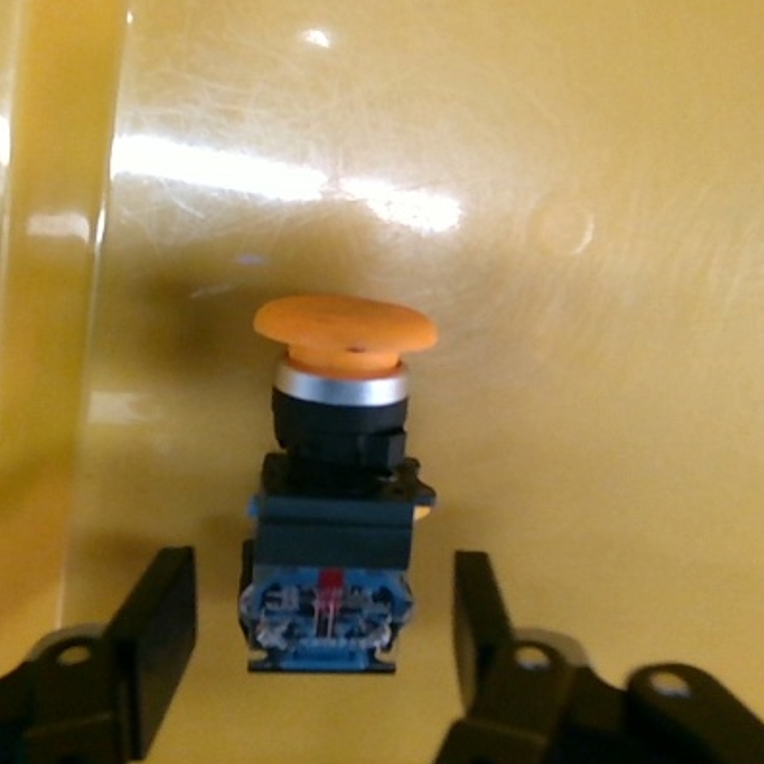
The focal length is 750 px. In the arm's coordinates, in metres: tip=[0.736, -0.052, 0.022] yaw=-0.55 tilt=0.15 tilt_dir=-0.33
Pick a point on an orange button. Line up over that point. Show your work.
Orange button: pixel (330, 479)
Where the gripper would land: (328, 591)
Offset right in the picture ≈ 0.001 m
Offset up in the picture ≈ 0.027 m
Picture right, in the arm's axes = (cos(yaw), sin(yaw)) = (cos(-0.55), sin(-0.55)) = (0.853, -0.523)
Picture up, in the arm's axes = (-sin(yaw), cos(yaw)) = (0.523, 0.853)
Move = offset right · picture right + offset up · picture up = 0.001 · (0.853, -0.523) + 0.027 · (0.523, 0.853) = (0.015, 0.023) m
New position = tip + move = (0.736, -0.052) + (0.015, 0.023) = (0.751, -0.029) m
Distance to move = √(0.015² + 0.023²) = 0.027 m
Already lined up (within 0.02 m)? 0.027 ≥ 0.02, so no
